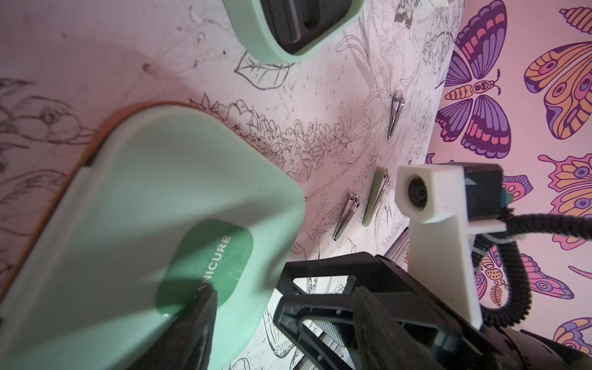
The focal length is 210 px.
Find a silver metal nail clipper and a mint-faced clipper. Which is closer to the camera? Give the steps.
Silver metal nail clipper: at (347, 216), depth: about 23.6 cm
Mint-faced clipper: at (376, 198), depth: about 29.1 cm
Comparison: 23.6 < 29.1
Answer: silver metal nail clipper
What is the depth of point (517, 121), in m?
0.457
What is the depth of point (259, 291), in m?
0.118
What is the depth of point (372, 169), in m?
0.273
